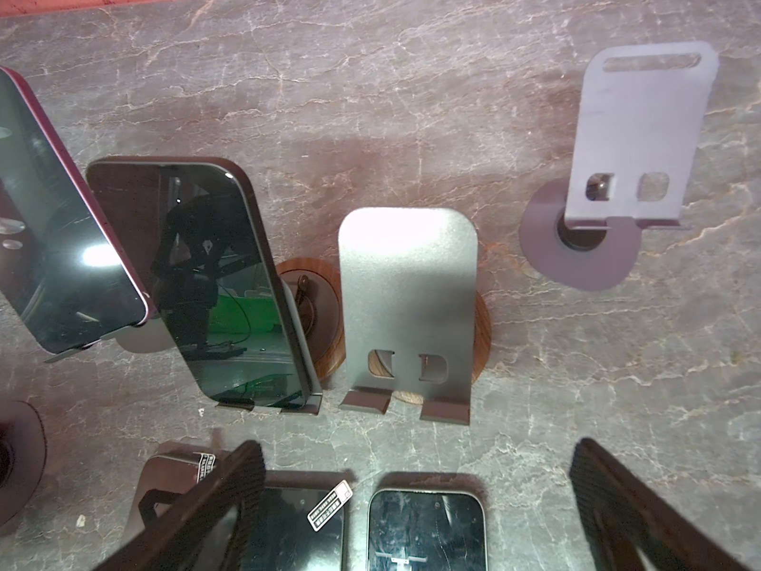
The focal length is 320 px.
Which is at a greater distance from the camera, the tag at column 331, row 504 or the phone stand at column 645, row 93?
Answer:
The tag.
